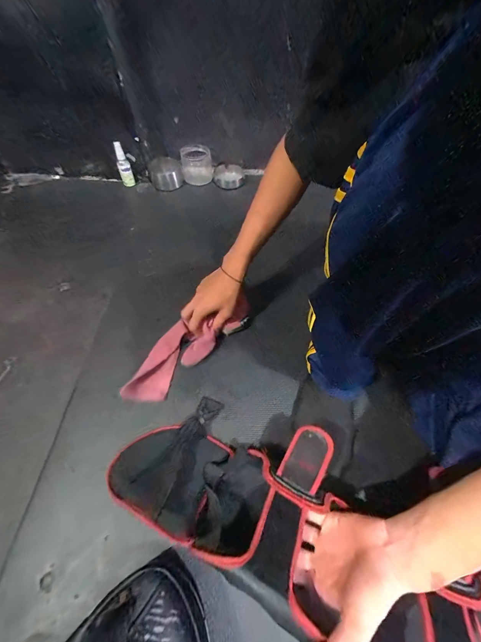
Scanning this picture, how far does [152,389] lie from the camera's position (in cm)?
46.0

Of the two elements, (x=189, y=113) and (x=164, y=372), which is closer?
(x=164, y=372)

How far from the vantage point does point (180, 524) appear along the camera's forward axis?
0.327m

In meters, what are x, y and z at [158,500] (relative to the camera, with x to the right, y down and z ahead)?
(-0.109, 0.241, 0.348)

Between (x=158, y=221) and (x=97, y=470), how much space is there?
0.635 m

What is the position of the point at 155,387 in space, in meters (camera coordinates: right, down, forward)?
(-0.152, 0.120, 0.463)

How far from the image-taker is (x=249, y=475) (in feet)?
1.240

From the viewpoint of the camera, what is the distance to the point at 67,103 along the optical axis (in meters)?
0.538

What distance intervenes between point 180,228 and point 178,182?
0.146 metres

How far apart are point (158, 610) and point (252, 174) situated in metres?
1.001

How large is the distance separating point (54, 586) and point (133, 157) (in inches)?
37.43

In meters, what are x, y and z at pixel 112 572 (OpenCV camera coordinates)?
(-0.165, 0.325, 0.341)

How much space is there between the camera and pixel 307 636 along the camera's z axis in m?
0.250

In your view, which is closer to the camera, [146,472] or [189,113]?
[146,472]

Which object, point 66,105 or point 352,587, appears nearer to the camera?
point 352,587

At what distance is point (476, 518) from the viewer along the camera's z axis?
228 mm

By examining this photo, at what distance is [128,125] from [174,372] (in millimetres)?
659

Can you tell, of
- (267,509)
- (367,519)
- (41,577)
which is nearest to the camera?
(367,519)

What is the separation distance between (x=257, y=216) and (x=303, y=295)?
193 mm

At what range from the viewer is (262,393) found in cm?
46.3

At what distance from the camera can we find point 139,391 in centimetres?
45.2

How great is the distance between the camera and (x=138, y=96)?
1.957 ft

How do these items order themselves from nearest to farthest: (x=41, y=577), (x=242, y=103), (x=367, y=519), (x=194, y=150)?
1. (x=367, y=519)
2. (x=41, y=577)
3. (x=242, y=103)
4. (x=194, y=150)
